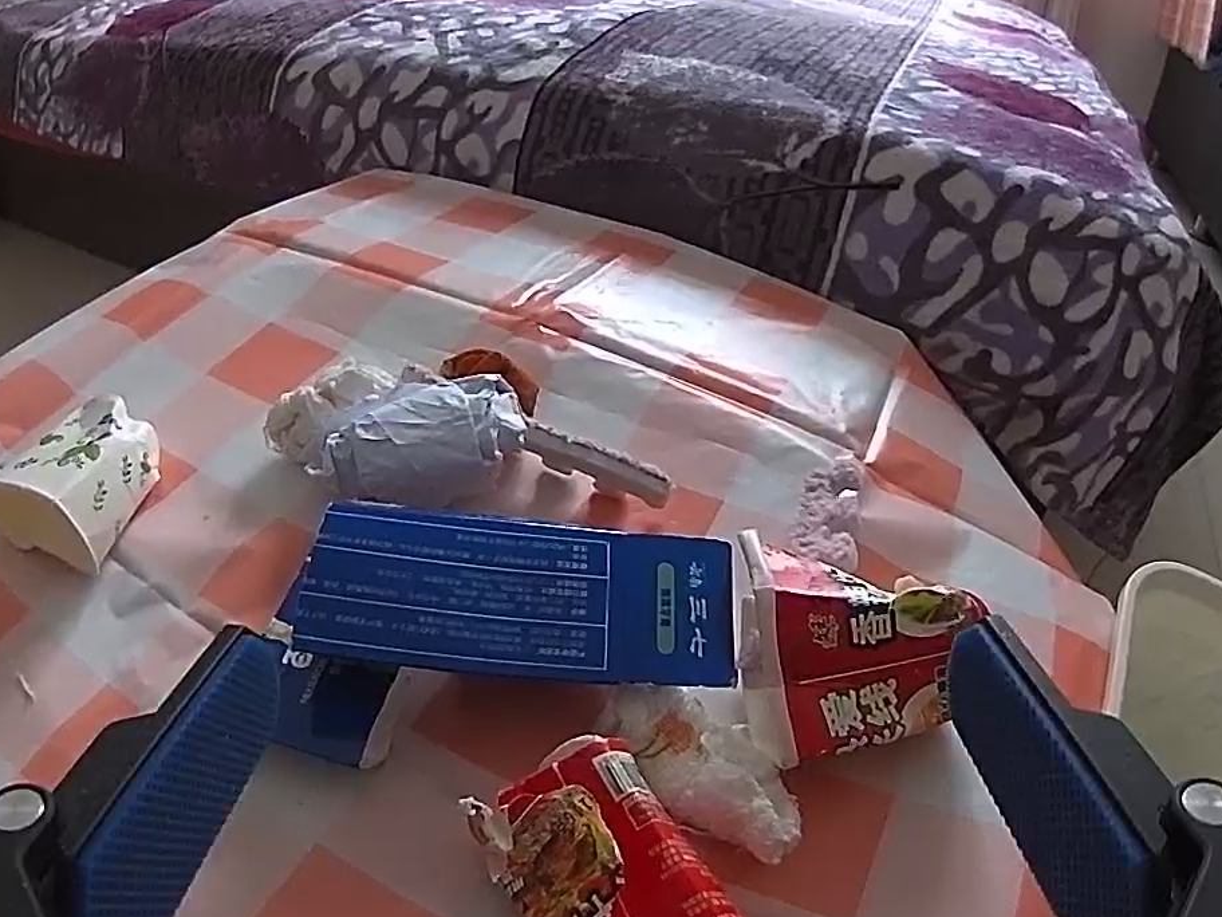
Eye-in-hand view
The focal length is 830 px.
Query: Suppose the left side of the image were blacked out. Would the part of the purple cover @ (915, 154) be hidden?
Result: no
Query: Imagine arms parked at each side of the frame. Which arm, left or right, would need to stretch more to reach the purple cover @ (915, 154)?
Result: left
